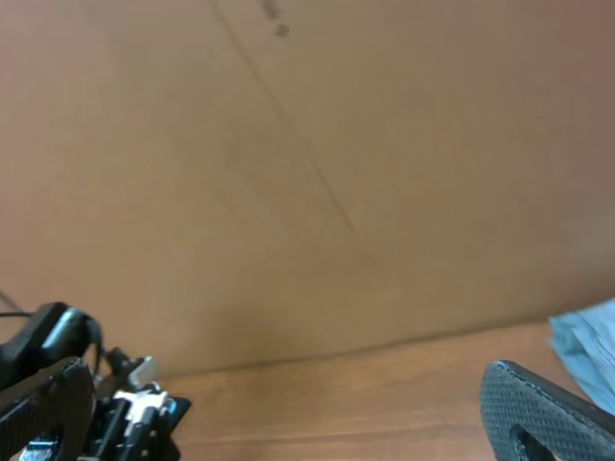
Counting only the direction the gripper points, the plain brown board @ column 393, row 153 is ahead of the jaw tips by 41.6 cm.
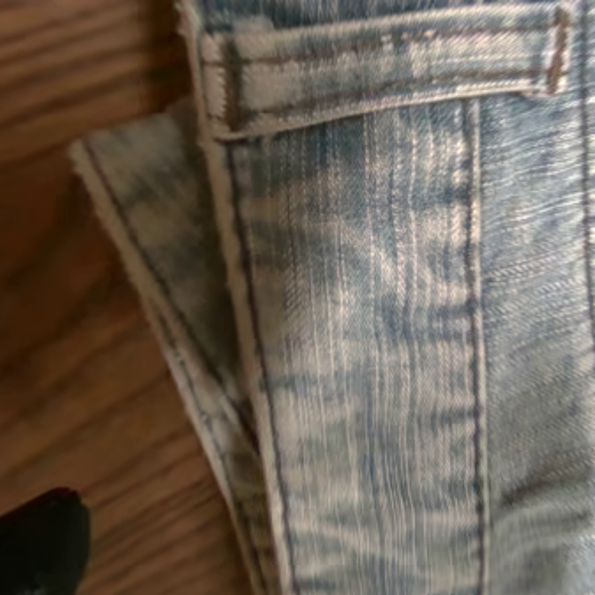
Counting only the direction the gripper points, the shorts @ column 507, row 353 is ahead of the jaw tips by 4.5 cm.
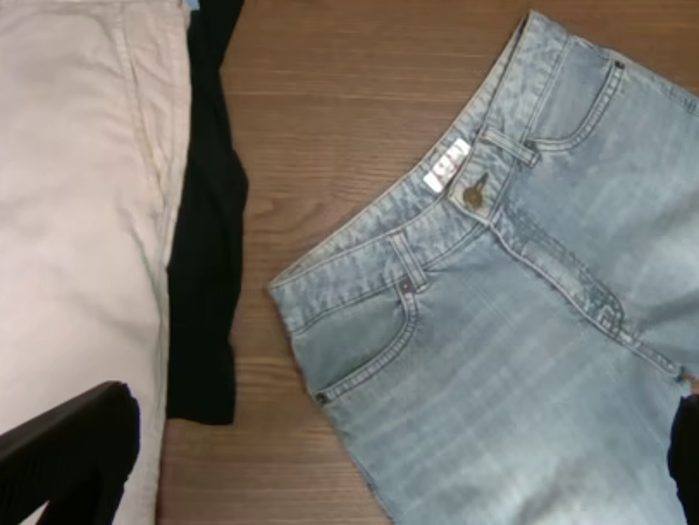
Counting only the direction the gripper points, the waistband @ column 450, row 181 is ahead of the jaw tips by 36.8 cm.
